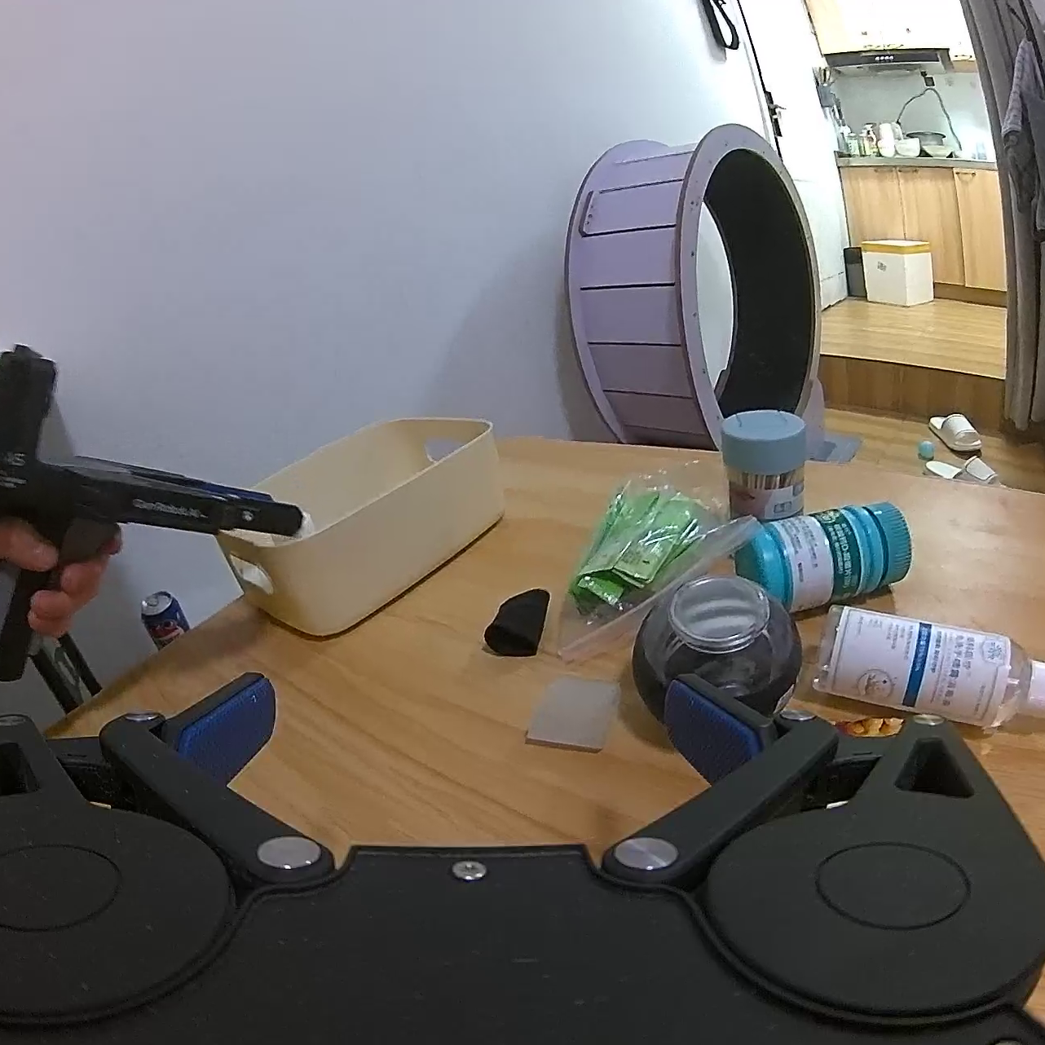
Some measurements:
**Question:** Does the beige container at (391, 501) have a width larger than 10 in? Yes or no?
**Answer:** no

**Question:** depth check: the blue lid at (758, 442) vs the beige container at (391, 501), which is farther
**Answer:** The more distant is the beige container.

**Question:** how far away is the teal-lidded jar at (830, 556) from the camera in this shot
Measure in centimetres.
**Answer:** 25.6 cm.

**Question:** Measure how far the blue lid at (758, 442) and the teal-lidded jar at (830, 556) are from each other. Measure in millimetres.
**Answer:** They're about 72 mm apart.

